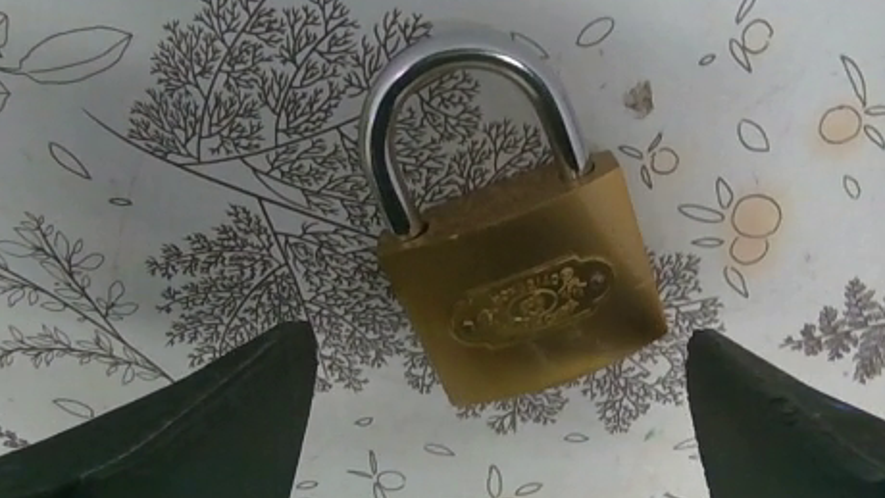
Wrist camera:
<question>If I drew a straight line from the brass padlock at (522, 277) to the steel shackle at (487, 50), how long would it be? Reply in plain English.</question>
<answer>Going straight from the brass padlock at (522, 277) to the steel shackle at (487, 50) covers 41 millimeters.</answer>
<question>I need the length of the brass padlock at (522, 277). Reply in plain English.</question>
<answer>Measured along its longest side, the brass padlock at (522, 277) is about 70 millimeters.</answer>
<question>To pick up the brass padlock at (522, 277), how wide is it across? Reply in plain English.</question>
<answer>Side to side, the width of the brass padlock at (522, 277) is about 47 millimeters.</answer>
